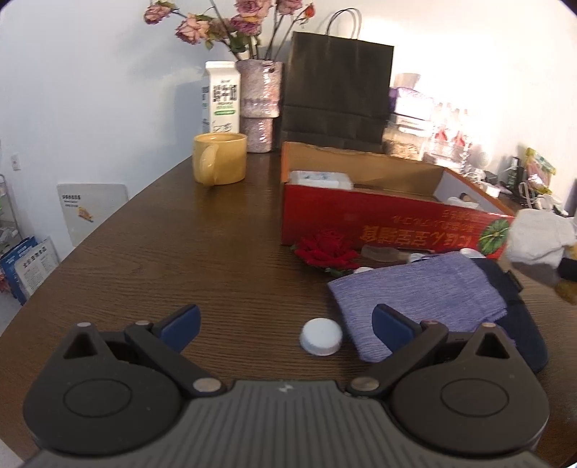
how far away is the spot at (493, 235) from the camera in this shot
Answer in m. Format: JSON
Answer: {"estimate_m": 0.281}
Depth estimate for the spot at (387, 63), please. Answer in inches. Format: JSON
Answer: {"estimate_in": 19.8}
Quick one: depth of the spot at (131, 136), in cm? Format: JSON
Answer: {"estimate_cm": 74.3}
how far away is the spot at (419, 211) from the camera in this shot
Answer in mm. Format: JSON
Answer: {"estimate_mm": 264}
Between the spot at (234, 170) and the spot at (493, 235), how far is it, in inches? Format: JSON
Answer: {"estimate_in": 16.2}
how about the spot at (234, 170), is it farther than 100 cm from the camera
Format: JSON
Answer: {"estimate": false}
